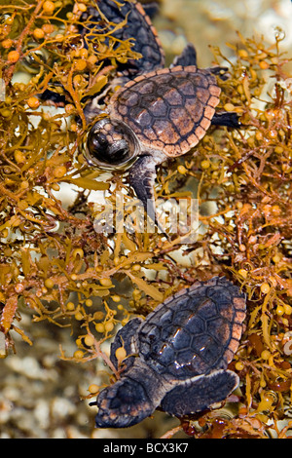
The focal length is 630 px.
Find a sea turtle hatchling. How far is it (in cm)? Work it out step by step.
Position in the image: (175, 357)
Opposite edges: (97, 427), (239, 292)
Apparent size = √((239 − 97)² + (427 − 292)²) = 196 px
Real size ≈ 7.0 cm
Distance from the camera = focal length × real size / apparent size = 630 × 7.0 / 196 = 22.5 cm
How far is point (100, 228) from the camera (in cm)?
24.8
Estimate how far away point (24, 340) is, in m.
0.243
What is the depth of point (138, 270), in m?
0.233
